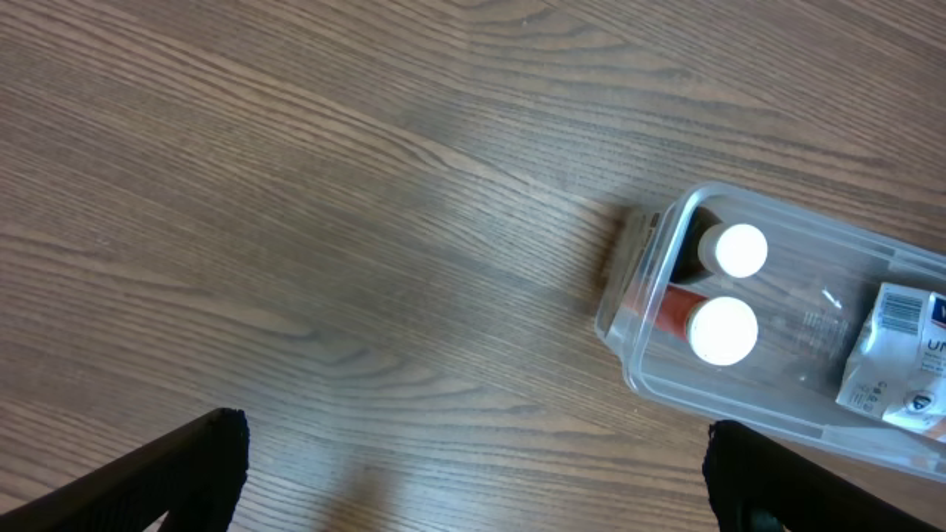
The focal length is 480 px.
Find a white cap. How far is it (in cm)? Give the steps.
Pixel: (720, 325)
Edges: (698, 355), (747, 305)
Apparent size = sqrt((747 - 698)^2 + (355 - 305)^2) = 70 px
Real size: about 3.5 cm
Depth = focal length * real size / apparent size = 480 * 3.5 / 70 = 24.0 cm
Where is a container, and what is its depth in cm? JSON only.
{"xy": [809, 294], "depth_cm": 39.0}
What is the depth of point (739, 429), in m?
0.09
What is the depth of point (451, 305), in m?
0.36
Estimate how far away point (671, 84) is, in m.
0.36
